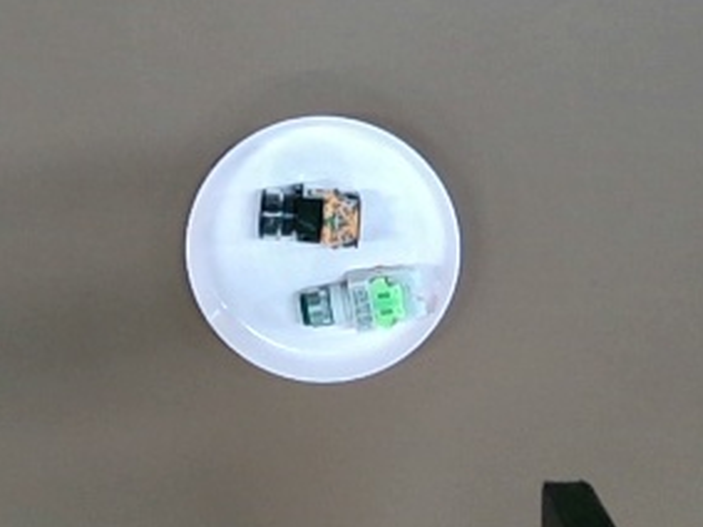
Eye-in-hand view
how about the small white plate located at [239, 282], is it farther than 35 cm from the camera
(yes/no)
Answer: yes
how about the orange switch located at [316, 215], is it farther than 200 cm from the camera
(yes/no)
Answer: no
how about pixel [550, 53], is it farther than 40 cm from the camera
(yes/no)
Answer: yes
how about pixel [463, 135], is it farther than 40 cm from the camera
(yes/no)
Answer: yes
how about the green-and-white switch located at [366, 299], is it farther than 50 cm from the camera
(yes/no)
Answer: yes
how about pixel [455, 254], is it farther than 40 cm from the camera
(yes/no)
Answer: yes
